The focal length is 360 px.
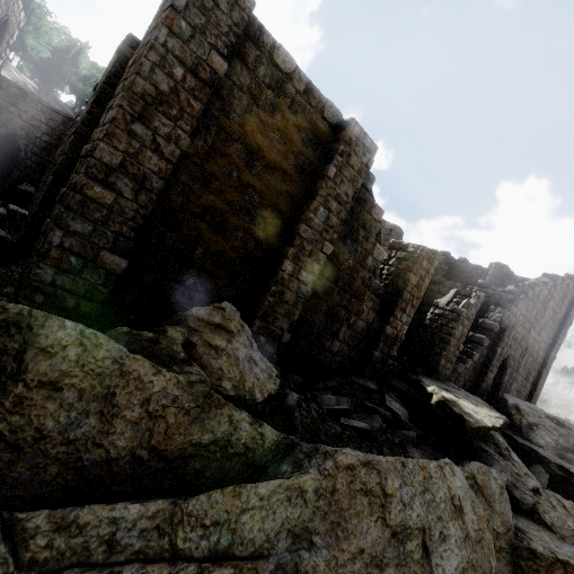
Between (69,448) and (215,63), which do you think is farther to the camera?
(215,63)

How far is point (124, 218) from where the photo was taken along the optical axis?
6.48 metres

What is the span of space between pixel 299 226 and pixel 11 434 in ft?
22.7

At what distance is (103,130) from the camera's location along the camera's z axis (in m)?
6.18

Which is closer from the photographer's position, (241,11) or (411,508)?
(411,508)

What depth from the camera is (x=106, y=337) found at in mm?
4947

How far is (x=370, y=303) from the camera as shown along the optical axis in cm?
1222

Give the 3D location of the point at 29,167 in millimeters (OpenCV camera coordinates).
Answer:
(-13634, -6345, 18167)

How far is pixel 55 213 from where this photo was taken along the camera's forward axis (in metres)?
6.37

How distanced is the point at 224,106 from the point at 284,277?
412cm

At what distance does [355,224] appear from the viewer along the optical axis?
35.4 feet

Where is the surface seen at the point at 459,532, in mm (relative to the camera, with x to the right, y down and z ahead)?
(3197, 4584, 7026)

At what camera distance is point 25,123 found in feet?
58.1

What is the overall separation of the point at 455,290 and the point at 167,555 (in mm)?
16231

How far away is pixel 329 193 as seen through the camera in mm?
9377

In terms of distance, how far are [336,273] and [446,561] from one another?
6828mm

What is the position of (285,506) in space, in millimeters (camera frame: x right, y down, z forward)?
(-32, 3196, 5302)

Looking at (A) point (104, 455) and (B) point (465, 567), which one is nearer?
(A) point (104, 455)

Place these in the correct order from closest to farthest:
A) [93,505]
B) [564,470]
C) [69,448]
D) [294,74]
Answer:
[93,505], [69,448], [294,74], [564,470]

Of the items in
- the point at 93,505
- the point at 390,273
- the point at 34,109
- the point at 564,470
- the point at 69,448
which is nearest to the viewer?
the point at 93,505

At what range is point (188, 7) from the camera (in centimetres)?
632

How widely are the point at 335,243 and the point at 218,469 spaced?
678 cm

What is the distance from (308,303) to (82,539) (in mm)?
7416
